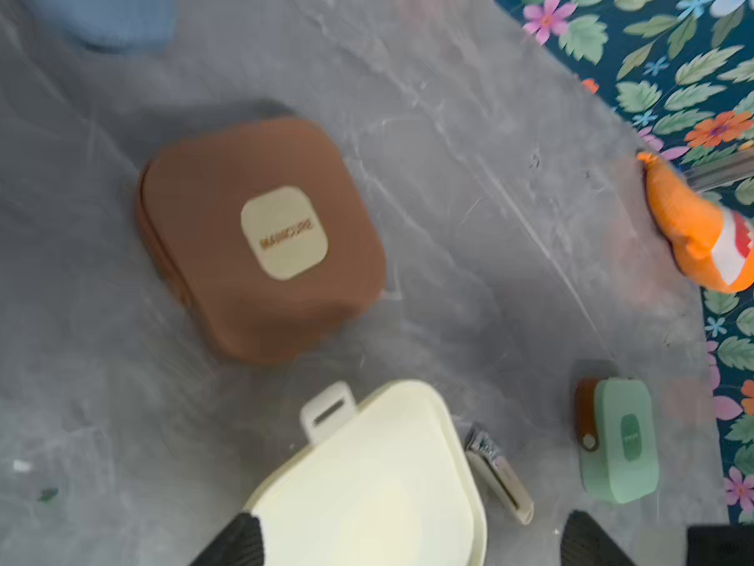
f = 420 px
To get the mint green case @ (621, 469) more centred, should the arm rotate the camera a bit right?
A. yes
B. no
A. yes
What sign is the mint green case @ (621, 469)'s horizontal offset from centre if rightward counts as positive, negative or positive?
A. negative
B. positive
B. positive
